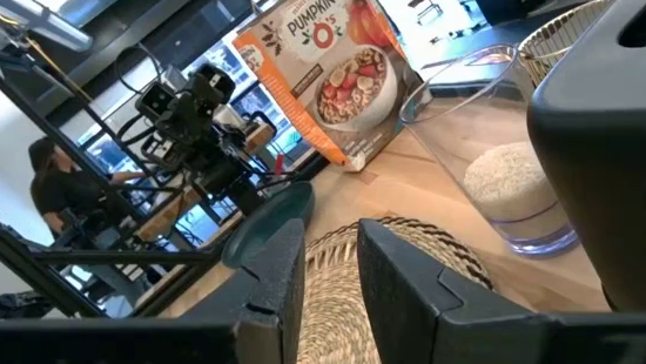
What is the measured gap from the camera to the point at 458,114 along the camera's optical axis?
0.23 metres

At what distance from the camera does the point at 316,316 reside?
0.39 metres

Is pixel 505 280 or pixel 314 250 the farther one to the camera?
pixel 314 250

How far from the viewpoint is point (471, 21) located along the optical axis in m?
3.79

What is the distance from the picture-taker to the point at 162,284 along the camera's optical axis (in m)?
0.77

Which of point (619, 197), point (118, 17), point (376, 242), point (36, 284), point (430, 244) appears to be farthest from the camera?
point (118, 17)

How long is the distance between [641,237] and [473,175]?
0.14 m

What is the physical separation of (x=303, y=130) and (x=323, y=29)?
0.15 metres

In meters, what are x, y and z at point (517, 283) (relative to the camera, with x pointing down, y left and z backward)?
(0.073, -0.140, -0.284)

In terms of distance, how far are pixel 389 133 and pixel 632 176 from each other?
52.7cm

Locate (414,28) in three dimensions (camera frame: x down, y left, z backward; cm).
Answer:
(-174.9, -103.4, -438.0)

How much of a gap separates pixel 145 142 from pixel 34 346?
577 millimetres

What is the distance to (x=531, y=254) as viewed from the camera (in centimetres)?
29.0

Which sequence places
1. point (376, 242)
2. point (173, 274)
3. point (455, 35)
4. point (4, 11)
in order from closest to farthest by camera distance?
1. point (376, 242)
2. point (173, 274)
3. point (4, 11)
4. point (455, 35)

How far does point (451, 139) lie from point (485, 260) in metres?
0.13

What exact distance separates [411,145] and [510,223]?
31.4 centimetres

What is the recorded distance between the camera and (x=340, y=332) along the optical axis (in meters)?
0.35

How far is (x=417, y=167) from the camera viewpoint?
51.2 cm

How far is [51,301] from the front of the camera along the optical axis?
648 mm

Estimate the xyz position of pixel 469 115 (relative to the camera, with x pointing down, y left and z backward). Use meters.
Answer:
(-0.039, -0.086, -0.230)

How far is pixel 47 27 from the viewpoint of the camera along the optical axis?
2511 millimetres

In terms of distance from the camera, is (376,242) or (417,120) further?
(417,120)

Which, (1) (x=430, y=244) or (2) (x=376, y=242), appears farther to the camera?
(1) (x=430, y=244)
